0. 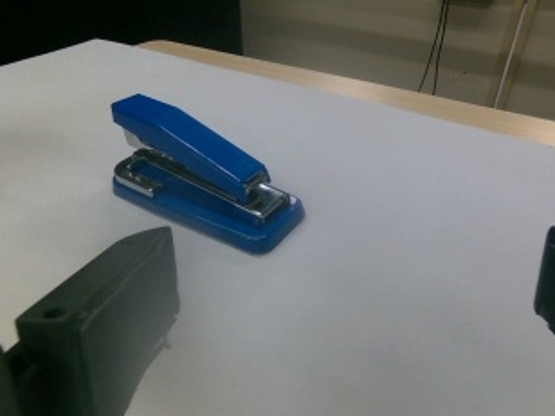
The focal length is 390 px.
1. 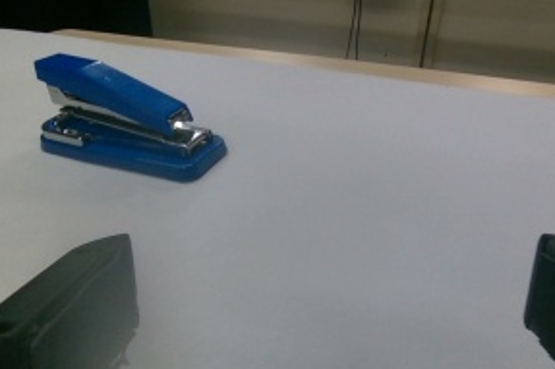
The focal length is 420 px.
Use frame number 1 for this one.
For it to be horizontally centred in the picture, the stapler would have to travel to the right.
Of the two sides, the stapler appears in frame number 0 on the left.
